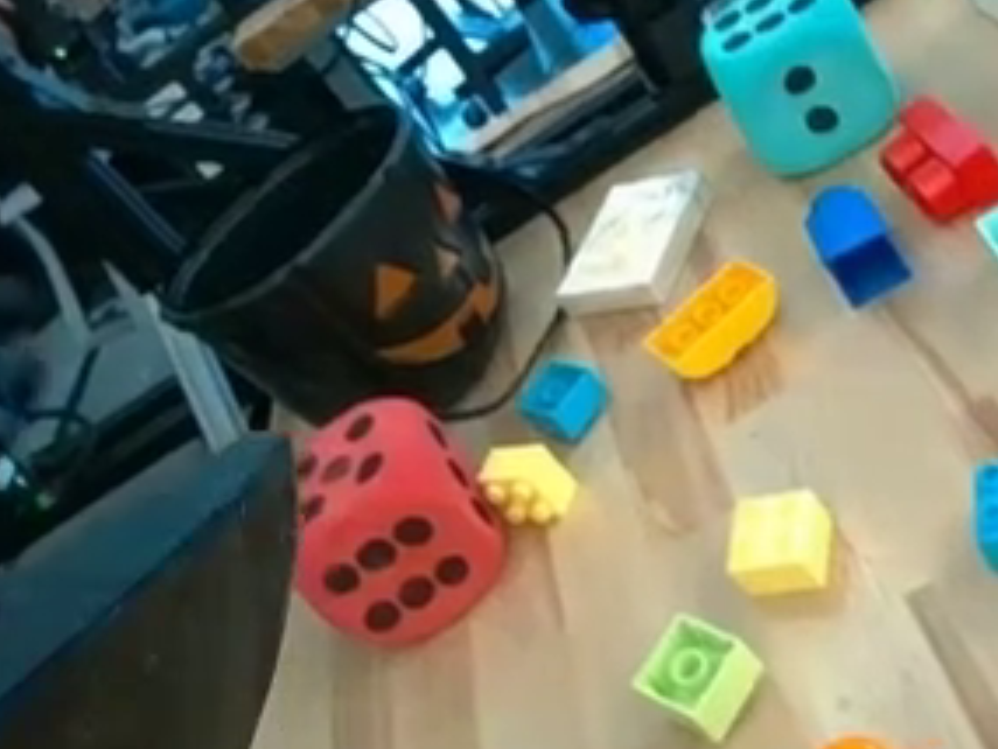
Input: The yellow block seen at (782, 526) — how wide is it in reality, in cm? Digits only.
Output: 3.8
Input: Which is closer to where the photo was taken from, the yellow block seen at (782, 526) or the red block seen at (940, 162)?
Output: yellow block
